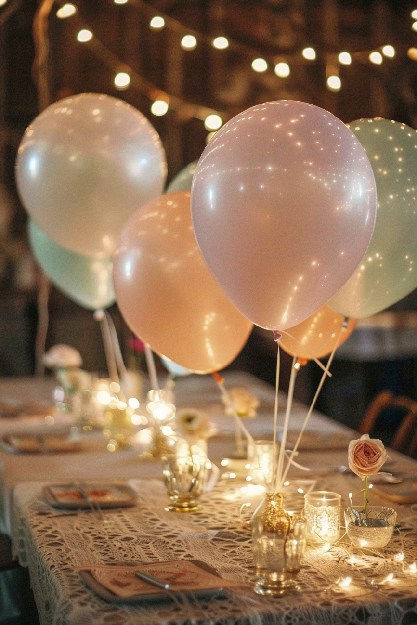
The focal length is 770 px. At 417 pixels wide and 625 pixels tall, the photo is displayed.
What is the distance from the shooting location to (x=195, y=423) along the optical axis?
221 centimetres

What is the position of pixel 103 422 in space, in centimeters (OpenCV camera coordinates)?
(-38, 40, 282)

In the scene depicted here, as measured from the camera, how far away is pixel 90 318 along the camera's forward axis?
6.14 m

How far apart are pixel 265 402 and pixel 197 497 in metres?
1.57

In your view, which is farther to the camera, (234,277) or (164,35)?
(164,35)

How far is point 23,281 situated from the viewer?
611 cm

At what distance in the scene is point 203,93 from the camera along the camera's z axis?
6494mm

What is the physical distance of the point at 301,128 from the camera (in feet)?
4.69

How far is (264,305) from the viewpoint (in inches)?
58.8

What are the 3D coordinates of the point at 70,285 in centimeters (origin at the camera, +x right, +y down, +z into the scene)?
(-58, -11, 323)

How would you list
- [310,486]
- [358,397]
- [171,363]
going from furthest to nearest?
[358,397]
[171,363]
[310,486]

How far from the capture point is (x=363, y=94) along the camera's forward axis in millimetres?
6718

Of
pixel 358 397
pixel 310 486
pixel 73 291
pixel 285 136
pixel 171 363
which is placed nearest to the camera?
pixel 285 136

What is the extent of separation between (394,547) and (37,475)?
100 centimetres

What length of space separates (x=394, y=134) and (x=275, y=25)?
2231mm

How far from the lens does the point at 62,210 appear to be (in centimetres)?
246

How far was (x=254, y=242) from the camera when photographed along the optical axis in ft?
4.67

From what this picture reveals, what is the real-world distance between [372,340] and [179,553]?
4209 millimetres

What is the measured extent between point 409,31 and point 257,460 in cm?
576

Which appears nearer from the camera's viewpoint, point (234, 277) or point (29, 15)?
point (234, 277)

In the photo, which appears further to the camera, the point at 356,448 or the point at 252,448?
the point at 252,448

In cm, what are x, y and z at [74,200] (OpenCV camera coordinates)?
(-42, -35, 243)

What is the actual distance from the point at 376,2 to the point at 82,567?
629 centimetres
